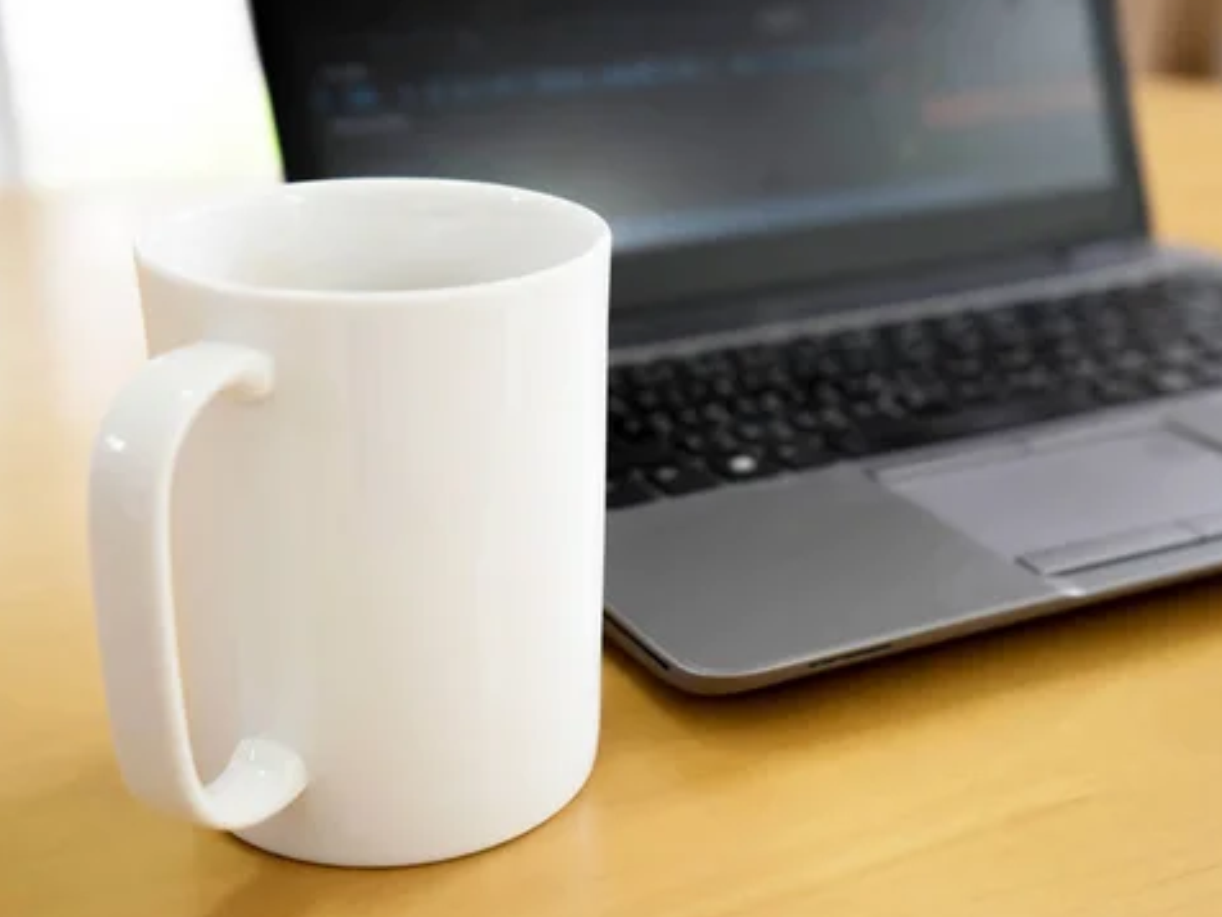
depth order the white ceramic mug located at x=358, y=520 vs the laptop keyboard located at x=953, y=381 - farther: laptop keyboard
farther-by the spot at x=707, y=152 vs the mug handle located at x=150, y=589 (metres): 0.300
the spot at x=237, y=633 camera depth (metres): 0.406
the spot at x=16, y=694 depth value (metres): 0.475
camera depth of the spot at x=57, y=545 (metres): 0.546
